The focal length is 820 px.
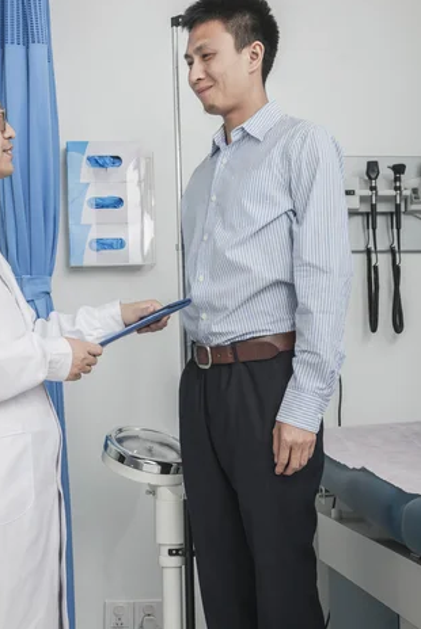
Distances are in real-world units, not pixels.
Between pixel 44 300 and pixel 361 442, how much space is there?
97 centimetres

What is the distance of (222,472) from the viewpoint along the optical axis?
1.67 m

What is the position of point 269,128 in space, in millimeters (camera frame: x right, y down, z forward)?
(125, -396, 1743)

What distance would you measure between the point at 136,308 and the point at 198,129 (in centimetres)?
87

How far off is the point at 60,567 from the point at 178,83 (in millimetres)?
1571

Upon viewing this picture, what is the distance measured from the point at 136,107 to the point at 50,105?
35 cm

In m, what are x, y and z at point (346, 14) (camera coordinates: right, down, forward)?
(0.46, -1.01, 2.76)

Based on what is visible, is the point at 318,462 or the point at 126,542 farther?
the point at 126,542

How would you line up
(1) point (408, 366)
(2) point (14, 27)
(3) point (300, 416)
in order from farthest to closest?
(1) point (408, 366) → (2) point (14, 27) → (3) point (300, 416)

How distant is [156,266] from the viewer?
105 inches

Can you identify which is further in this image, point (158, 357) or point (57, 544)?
point (158, 357)

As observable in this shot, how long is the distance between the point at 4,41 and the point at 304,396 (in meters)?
1.50

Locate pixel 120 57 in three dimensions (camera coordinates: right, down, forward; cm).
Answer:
(-29, -84, 266)

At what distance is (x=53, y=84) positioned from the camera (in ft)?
7.95

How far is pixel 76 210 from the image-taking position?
2.58 metres

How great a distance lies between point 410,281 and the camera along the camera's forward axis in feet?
9.18

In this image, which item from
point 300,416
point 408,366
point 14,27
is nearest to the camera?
point 300,416

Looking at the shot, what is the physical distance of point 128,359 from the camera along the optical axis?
8.66 feet

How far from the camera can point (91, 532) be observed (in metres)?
2.59

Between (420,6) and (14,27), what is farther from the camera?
(420,6)

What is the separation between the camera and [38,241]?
2345mm

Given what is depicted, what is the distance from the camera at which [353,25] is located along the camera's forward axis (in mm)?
2767

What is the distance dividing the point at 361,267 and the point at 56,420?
4.45ft
